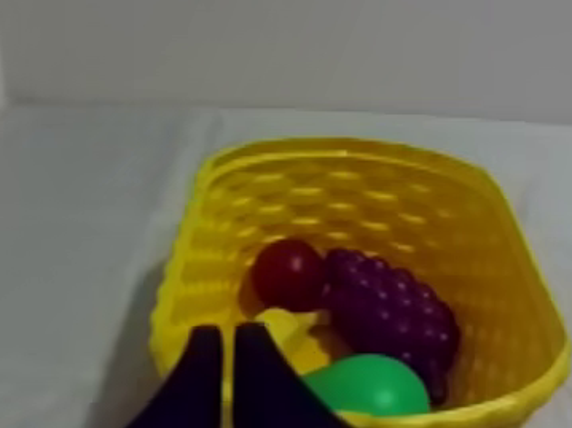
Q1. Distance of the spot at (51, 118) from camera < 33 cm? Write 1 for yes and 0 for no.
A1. 0

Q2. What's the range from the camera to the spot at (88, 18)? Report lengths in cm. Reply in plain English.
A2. The camera sees the spot at (88, 18) at a depth of 65.6 cm.

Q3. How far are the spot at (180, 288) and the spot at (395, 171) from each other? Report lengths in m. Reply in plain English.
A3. The direct distance between the spot at (180, 288) and the spot at (395, 171) works out to 0.176 m.

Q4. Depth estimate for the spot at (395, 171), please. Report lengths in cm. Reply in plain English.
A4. From where the picture was taken, the spot at (395, 171) is about 41.0 cm away.

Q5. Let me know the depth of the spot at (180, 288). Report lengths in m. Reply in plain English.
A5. The spot at (180, 288) appears at a camera distance of 0.308 m.

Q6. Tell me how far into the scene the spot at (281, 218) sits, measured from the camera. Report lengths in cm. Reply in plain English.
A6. The range from the camera to the spot at (281, 218) is 42.6 cm.

